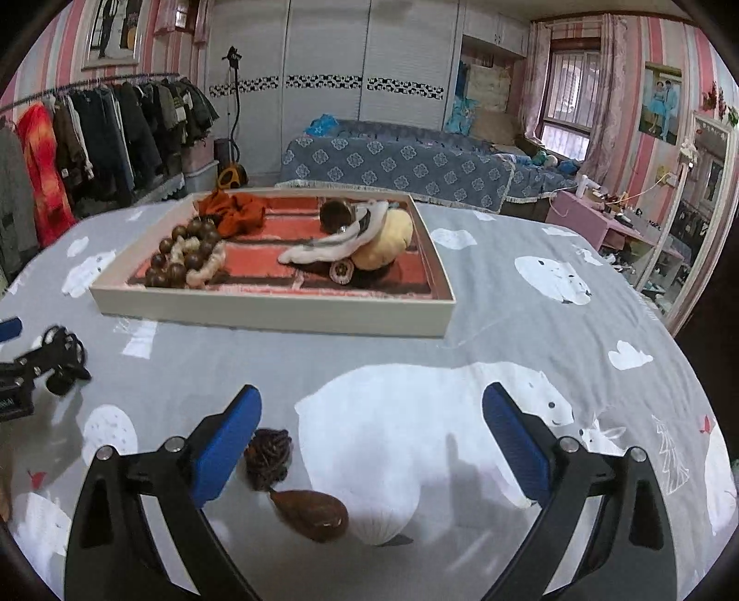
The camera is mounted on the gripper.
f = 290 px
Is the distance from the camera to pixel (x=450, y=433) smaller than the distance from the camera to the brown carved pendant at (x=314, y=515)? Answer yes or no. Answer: no
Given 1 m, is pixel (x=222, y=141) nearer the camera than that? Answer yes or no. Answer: no
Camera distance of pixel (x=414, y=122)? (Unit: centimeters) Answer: The camera sees pixel (x=414, y=122) at a depth of 289.4 cm.
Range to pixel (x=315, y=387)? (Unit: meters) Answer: In this image, the depth of pixel (x=315, y=387) is roughly 0.170 m.
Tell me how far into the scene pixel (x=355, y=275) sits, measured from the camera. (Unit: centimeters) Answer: From where the picture was taken, pixel (x=355, y=275) is about 25.5 cm away.
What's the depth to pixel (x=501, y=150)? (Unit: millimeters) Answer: The distance between the lens and pixel (x=501, y=150) is 2616 mm.
